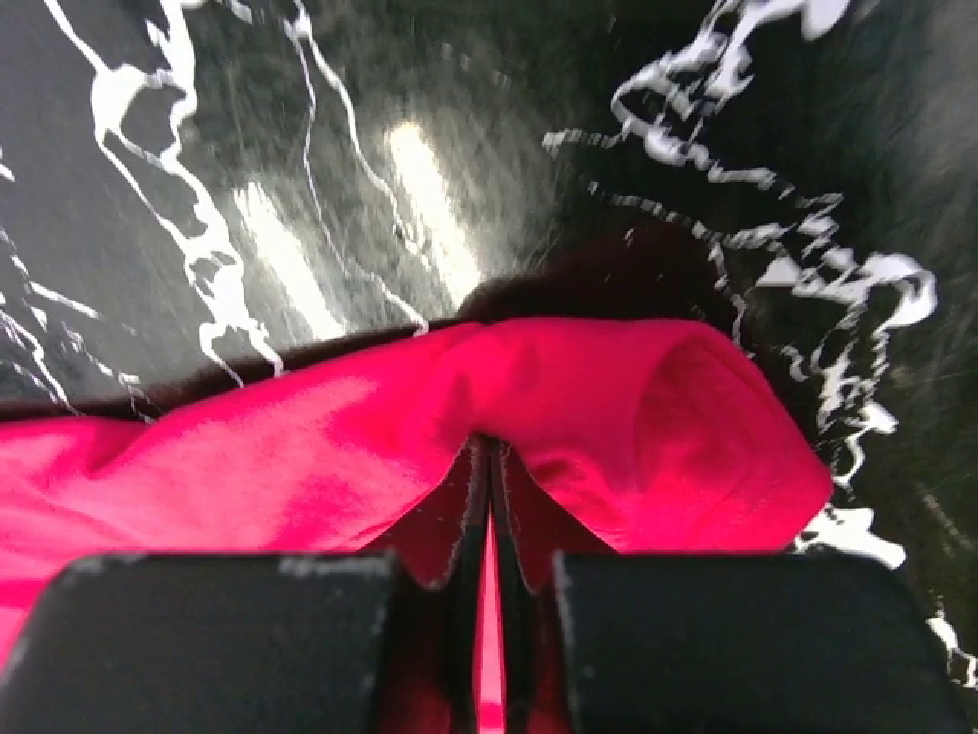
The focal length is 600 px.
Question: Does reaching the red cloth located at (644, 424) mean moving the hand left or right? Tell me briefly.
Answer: Right for the red cloth.

